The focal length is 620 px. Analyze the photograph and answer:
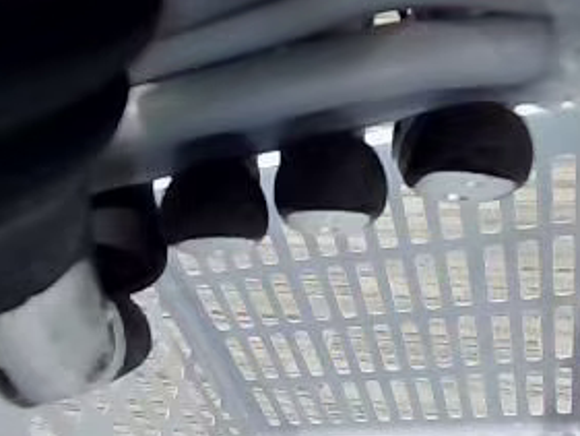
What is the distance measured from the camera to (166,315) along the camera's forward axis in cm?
33.3

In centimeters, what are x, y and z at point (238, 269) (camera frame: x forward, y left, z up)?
(33.0, 2.8, -2.7)

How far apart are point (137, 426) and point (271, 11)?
0.252 metres

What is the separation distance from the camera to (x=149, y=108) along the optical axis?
0.095 metres

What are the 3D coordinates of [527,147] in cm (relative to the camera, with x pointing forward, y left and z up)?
(9.9, -3.5, 1.1)

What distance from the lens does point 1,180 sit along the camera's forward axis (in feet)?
0.192

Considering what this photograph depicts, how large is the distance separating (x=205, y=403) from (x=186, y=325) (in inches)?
2.00

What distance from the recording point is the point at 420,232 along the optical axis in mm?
307

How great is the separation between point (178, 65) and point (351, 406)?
32.8 cm

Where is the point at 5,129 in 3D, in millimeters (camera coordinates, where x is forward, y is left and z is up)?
(56, 27, 8)

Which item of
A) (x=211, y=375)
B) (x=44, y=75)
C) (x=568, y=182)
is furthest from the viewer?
(x=211, y=375)

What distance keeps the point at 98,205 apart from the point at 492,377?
304 millimetres

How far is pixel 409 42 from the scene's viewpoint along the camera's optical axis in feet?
0.285

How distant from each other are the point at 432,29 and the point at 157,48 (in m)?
0.038

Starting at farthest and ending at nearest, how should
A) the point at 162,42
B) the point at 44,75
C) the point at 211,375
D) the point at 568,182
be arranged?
1. the point at 211,375
2. the point at 568,182
3. the point at 162,42
4. the point at 44,75

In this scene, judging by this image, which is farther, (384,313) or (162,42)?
(384,313)

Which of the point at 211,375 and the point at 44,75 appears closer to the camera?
the point at 44,75

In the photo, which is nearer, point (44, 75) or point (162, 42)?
point (44, 75)

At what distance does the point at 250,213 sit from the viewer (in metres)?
0.108

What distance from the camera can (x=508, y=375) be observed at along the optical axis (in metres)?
0.356

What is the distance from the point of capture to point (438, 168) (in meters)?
0.097

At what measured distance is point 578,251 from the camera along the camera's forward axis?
299 millimetres

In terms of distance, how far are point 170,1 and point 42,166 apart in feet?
0.110
